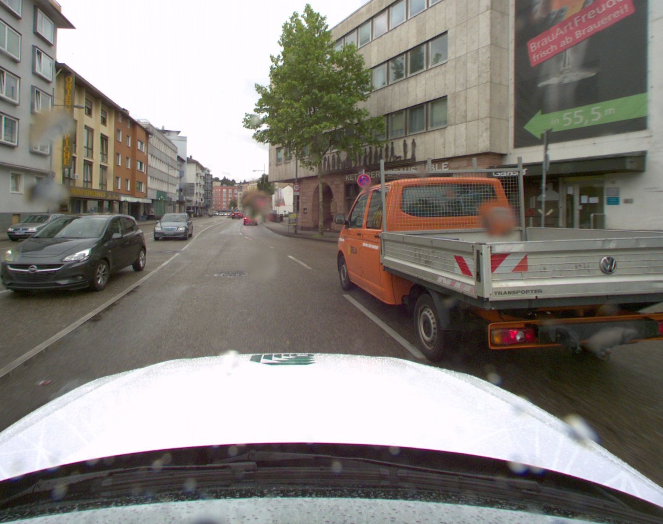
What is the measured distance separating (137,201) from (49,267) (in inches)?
1798

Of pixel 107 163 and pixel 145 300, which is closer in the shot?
pixel 145 300

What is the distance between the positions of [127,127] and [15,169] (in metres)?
24.0

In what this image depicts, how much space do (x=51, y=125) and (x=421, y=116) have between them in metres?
26.5

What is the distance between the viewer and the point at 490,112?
18080mm

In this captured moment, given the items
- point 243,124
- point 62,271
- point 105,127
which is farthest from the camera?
point 105,127

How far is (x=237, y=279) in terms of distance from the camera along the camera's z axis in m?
8.36

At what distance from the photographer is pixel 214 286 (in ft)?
25.0

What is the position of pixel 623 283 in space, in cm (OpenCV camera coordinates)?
(189, 11, 292)

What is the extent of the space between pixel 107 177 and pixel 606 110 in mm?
41615

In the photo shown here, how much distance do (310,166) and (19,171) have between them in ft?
64.3

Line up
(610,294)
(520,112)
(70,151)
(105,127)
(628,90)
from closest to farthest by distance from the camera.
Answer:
1. (610,294)
2. (628,90)
3. (520,112)
4. (70,151)
5. (105,127)

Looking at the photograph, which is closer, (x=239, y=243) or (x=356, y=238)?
(x=356, y=238)

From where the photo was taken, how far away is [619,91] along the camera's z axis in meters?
15.3

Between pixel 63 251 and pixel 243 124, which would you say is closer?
pixel 63 251

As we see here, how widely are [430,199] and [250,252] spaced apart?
960 cm

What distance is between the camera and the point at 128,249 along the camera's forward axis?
8303 mm

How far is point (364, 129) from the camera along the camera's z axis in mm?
21426

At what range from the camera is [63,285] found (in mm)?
6341

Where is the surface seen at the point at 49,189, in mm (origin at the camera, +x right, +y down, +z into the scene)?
(-19161, -4692, 23722)

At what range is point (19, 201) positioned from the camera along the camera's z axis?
2317cm

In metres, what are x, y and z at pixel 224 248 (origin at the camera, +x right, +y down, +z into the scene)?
(-4.21, -0.51, 14.90)

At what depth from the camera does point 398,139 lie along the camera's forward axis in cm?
2286
